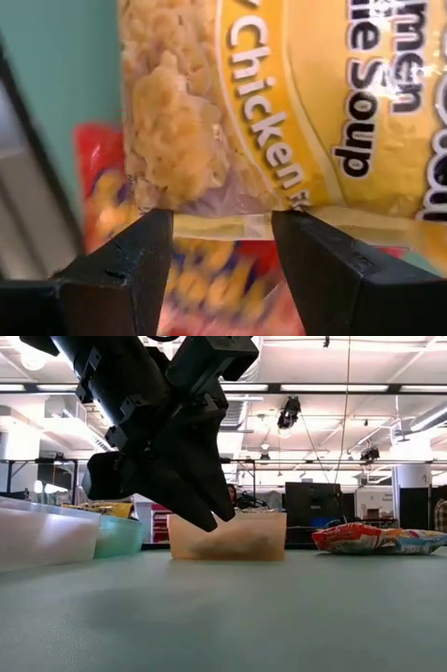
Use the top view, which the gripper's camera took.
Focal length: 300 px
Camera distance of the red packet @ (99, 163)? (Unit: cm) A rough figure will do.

14 cm, roughly.

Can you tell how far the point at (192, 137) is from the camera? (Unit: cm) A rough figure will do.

Somewhere near 9 cm.

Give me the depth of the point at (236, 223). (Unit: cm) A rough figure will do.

About 10 cm.

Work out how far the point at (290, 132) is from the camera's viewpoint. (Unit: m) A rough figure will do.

0.09 m, roughly.

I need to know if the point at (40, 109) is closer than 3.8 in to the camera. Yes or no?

No.

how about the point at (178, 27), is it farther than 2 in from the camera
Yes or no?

Yes.

